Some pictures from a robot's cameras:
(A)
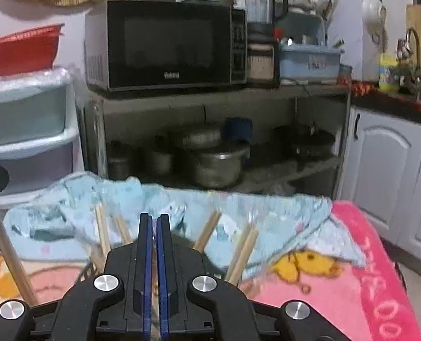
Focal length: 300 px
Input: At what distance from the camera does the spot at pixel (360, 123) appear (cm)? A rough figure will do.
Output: 132 cm
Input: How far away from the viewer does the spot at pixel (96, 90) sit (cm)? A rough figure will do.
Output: 87 cm
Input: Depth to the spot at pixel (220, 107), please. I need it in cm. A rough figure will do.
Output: 139 cm
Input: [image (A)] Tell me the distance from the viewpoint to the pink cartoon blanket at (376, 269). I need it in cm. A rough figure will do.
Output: 48 cm
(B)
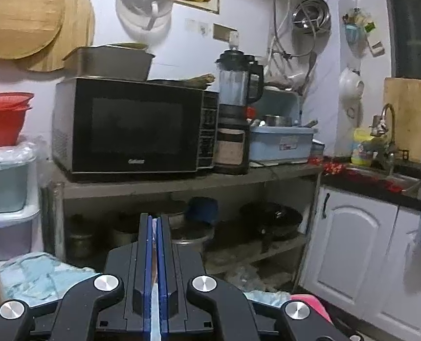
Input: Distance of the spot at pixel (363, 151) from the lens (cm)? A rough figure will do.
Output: 165 cm
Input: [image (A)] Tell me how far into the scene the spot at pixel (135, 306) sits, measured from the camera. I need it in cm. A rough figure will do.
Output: 8 cm
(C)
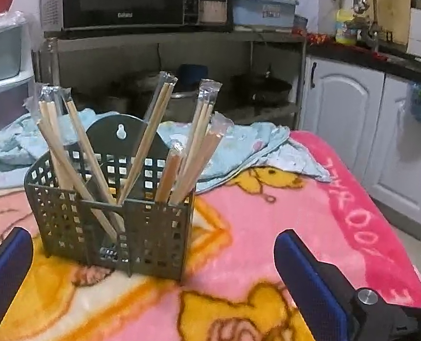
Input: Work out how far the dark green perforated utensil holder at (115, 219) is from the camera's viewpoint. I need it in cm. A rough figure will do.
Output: 28 cm
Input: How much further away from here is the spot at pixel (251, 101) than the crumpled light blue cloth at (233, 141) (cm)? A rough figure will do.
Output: 76 cm
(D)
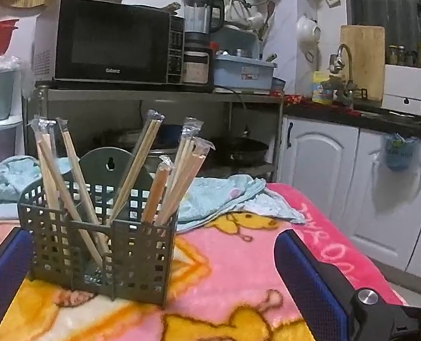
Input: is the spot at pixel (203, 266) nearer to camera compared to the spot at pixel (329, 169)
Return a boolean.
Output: true
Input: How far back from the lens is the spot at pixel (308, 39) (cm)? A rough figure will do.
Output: 168 cm
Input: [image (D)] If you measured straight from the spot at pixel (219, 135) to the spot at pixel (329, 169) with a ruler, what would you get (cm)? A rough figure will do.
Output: 67 cm
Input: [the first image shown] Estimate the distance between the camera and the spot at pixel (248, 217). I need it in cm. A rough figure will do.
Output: 62 cm
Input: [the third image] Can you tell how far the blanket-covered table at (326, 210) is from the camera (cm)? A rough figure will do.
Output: 45 cm
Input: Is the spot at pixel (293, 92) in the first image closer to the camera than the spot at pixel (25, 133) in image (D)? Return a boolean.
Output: false
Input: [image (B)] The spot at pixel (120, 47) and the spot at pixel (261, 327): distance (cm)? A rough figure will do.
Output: 79 cm
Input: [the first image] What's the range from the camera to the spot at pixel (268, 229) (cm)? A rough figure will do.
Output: 57 cm
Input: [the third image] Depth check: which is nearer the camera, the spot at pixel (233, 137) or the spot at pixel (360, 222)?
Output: the spot at pixel (360, 222)
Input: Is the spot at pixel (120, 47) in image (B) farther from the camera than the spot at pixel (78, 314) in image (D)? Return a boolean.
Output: true
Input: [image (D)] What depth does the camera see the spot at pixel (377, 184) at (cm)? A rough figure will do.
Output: 122 cm
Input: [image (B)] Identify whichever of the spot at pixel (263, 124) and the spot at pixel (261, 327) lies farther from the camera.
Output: the spot at pixel (263, 124)
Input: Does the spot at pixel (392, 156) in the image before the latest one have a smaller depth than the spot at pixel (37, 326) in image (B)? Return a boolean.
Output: false
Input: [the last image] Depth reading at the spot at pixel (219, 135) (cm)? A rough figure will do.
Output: 175 cm
